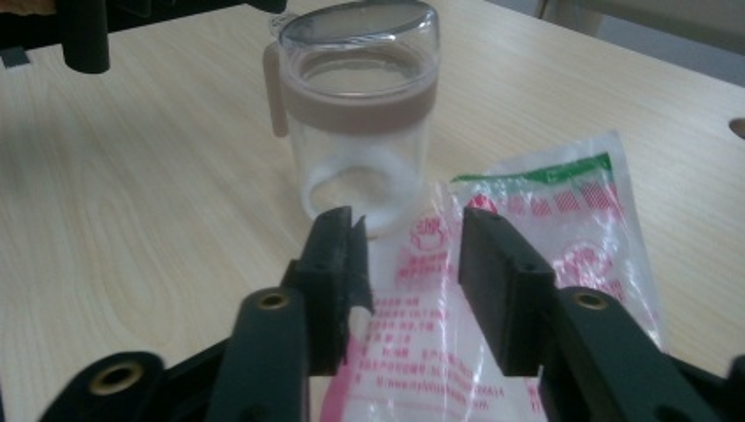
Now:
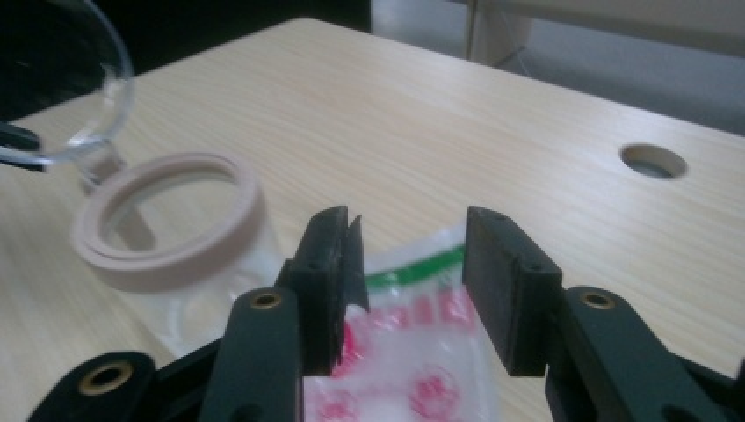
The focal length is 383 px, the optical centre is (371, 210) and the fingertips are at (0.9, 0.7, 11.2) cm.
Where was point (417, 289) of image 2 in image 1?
[554, 189]
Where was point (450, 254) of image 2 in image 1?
[588, 162]
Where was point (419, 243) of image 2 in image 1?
[556, 152]
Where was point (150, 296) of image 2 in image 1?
[327, 134]
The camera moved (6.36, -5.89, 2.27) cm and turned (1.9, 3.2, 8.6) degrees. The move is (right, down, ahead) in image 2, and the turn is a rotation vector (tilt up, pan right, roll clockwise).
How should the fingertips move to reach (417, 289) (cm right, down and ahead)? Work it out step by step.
Same point in image 1: (554, 189)
Lens distortion: small
Without the rotation = (554, 189) rotated by (-1.9, -3.2, -8.6) degrees = (524, 177)
Shift in y = 177 − 289 = -112 px
Pixels from centre = 177 − 210 = -33 px
Depth = (focal length × move down − pixels from centre × move ahead) / shift = (383 × (-5.89) − (-33) × 2.27) / (-112) = (-2255.87 − (-74.91)) / (-112) = -2180.96 / (-112) = 19.5 cm
Right of the camera = (x − centre x) × depth / focal length = (417 − 371) × 19.5 / 383 = 2.3 cm
Down from the camera = (y − centre y) × depth / focal length = (289 − 210) × 19.5 / 383 = 4.0 cm
Offset = (right, down, depth) − fingertips = (2.3, 4.0, 19.5) − (0.9, 0.7, 11.2) = (1.4, 3.3, 8.3) cm
Between the fingers? no
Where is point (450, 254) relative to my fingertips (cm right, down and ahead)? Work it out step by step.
Same point in image 1: (588, 162)
Lens distortion: small
Without the rotation = (588, 162) rotated by (-1.9, -3.2, -8.6) degrees = (551, 147)
Shift in y = 147 − 254 = -107 px
Pixels from centre = 147 − 210 = -63 px
Depth = (focal length × move down − pixels from centre × move ahead) / shift = (383 × (-5.89) − (-63) × 2.27) / (-107) = (-2255.87 − (-143.01)) / (-107) = -2112.86 / (-107) = 19.7 cm
Right of the camera = (x − centre x) × depth / focal length = (450 − 371) × 19.7 / 383 = 4.1 cm
Down from the camera = (y − centre y) × depth / focal length = (254 − 210) × 19.7 / 383 = 2.3 cm
Offset = (right, down, depth) − fingertips = (4.1, 2.3, 19.7) − (0.9, 0.7, 11.2) = (3.2, 1.6, 8.5) cm
Between the fingers? no
